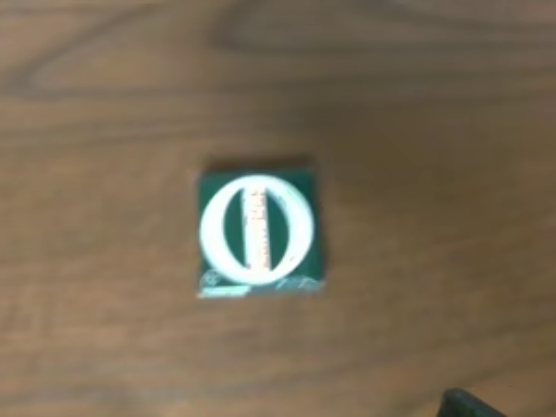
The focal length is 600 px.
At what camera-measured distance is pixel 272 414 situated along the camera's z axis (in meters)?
0.31

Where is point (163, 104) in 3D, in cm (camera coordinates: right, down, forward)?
(-7.0, -6.3, 35.8)

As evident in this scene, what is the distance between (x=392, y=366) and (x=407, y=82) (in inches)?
6.35

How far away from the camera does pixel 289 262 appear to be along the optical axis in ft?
1.01

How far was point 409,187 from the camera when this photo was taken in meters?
0.35

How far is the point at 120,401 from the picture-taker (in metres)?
0.31

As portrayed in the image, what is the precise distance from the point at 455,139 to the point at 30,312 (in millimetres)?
259

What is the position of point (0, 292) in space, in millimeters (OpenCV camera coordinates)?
(-159, 49, 325)

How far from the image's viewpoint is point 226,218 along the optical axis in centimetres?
31.2

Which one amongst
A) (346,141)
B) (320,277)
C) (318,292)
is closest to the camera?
(320,277)

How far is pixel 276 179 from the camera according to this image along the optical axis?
12.48 inches

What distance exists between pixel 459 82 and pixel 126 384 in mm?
253

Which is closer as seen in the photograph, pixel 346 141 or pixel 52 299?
pixel 52 299

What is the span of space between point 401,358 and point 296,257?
77mm

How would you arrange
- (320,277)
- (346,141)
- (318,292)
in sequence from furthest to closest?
(346,141) > (318,292) > (320,277)

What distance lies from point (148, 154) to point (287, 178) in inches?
3.24

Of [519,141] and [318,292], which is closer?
[318,292]

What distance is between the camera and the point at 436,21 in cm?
37.5

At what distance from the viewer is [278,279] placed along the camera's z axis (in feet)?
1.00

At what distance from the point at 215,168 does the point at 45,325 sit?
0.13 metres

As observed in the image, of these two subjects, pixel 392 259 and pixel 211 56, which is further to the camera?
pixel 211 56

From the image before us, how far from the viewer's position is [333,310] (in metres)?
0.33

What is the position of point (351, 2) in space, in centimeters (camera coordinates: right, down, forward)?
(4.3, -12.5, 37.7)
